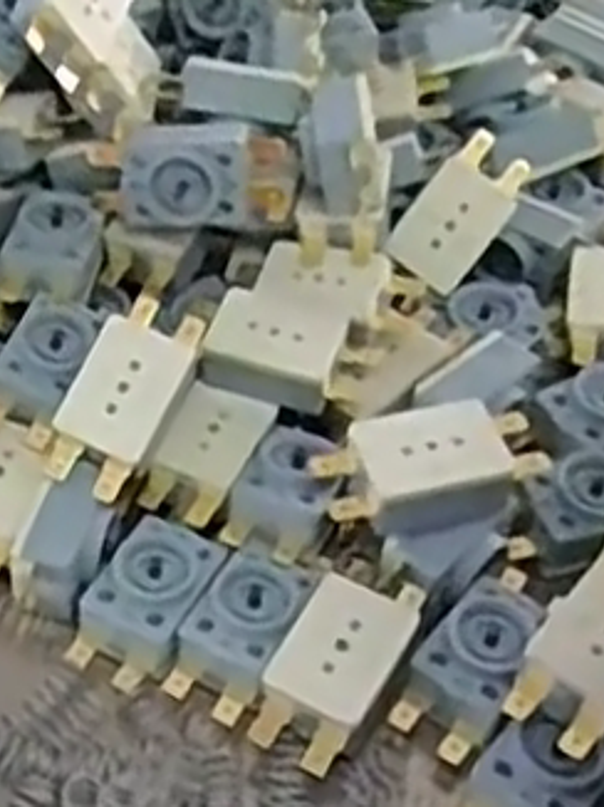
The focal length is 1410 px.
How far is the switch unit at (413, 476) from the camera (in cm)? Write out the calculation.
Opposite edges: (327, 510), (548, 463)
Physical span ~ 6.0 cm
Apparent span = sqrt((548 - 327)**2 + (510 - 463)**2) = 226 px
Distance = focal length * physical span / apparent span = 1410 * 6.0 / 226 = 37.4 cm
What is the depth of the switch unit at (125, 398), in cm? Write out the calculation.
Opposite edges: (154, 298), (56, 479)
Physical span ~ 5.8 cm
Apparent span = sqrt((154 - 56)**2 + (479 - 298)**2) = 206 px
Distance = focal length * physical span / apparent span = 1410 * 5.8 / 206 = 39.7 cm
